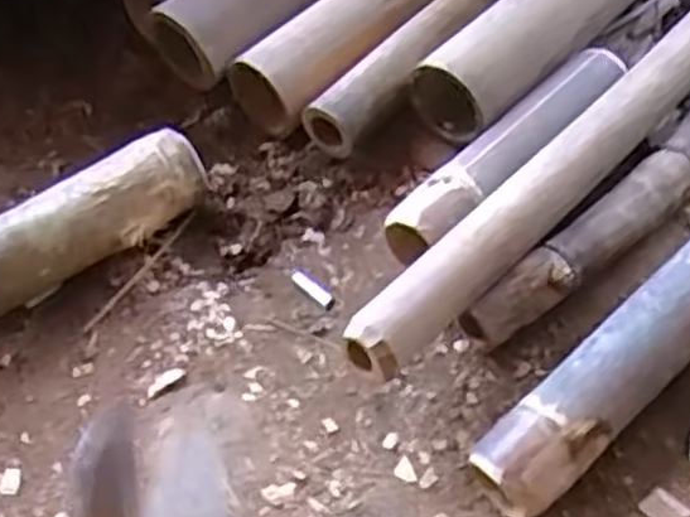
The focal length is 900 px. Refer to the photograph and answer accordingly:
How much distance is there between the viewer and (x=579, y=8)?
781 mm

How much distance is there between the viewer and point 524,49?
76.2 cm

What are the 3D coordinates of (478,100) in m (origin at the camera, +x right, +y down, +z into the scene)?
(0.108, -0.128, 0.719)

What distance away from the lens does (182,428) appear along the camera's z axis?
2.117ft

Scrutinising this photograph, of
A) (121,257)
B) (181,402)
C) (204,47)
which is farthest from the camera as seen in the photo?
(204,47)

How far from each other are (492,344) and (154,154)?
1.038 ft

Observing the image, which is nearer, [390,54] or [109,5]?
[390,54]

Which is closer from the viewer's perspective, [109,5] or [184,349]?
[184,349]

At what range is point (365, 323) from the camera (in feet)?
1.924

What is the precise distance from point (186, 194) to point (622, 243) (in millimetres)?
356

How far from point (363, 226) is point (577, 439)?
0.891 feet

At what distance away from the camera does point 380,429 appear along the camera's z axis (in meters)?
0.637

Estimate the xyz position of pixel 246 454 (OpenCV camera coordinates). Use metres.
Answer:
(-0.066, 0.132, 0.631)

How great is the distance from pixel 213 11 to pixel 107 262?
0.264 meters

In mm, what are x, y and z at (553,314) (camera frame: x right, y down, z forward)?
(154, 41, 666)

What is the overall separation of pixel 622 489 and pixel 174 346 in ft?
1.115

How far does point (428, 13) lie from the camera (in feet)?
2.686

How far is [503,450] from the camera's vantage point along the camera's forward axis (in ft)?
1.846

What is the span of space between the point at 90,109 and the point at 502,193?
43.8 cm

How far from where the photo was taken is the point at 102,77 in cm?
90.9

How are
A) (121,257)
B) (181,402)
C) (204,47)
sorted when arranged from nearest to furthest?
(181,402), (121,257), (204,47)

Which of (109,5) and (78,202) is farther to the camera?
(109,5)

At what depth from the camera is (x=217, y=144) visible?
88.0 centimetres
